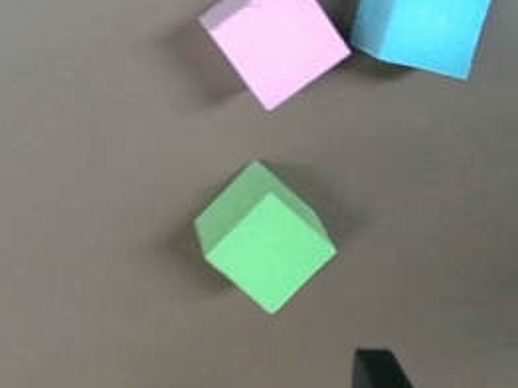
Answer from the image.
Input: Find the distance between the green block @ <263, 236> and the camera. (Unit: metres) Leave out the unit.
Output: 0.472
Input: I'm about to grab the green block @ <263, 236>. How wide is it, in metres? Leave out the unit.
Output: 0.081
